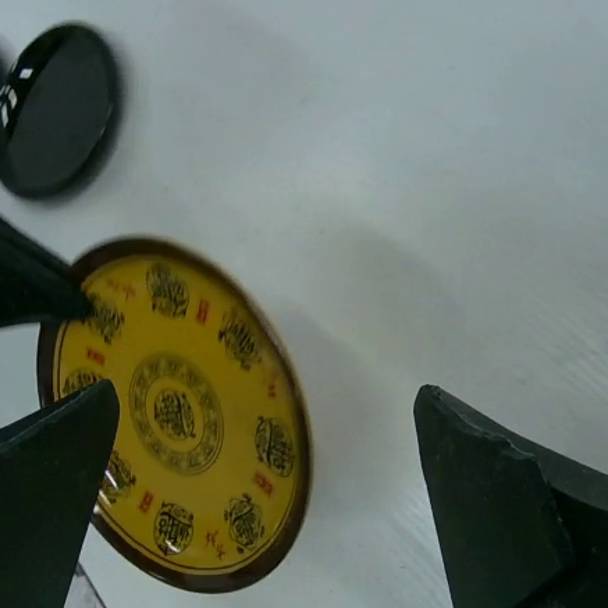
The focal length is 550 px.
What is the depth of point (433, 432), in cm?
13.1
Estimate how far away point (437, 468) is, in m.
0.13
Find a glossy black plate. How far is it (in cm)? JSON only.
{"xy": [57, 103], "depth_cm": 45.7}
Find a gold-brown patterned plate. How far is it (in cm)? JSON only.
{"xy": [206, 484], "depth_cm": 23.6}
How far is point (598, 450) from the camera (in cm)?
24.8
